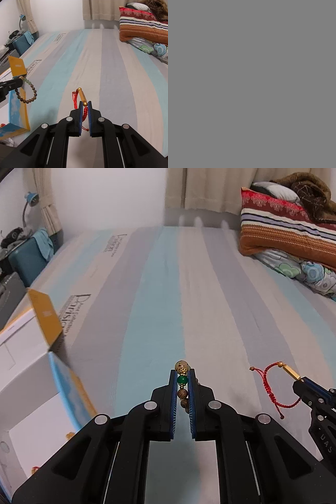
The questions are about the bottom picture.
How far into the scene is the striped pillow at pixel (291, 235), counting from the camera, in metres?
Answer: Roughly 0.468 metres.
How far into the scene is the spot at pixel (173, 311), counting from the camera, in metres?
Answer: Roughly 0.448 metres.
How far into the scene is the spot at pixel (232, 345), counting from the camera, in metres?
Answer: Roughly 0.365 metres.
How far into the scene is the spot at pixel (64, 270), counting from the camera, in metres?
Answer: Roughly 0.659 metres.
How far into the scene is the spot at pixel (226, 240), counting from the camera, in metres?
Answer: Roughly 0.790 metres.
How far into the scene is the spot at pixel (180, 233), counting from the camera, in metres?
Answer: Roughly 0.830 metres.
